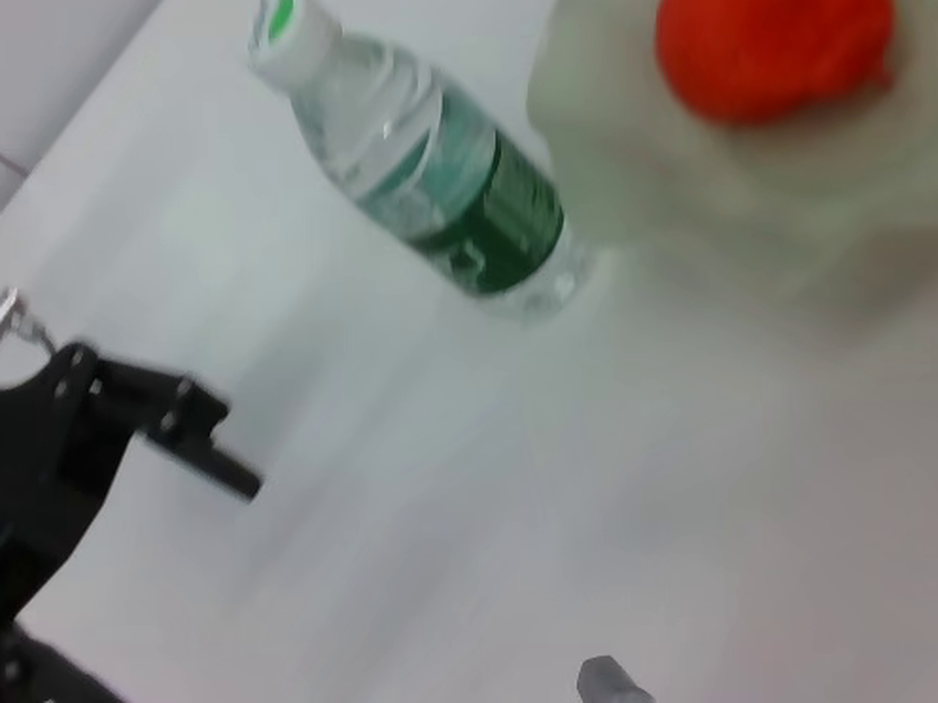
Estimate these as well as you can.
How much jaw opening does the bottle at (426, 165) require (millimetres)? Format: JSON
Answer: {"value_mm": 59}
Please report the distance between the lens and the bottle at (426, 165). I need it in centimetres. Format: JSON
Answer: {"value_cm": 41.0}
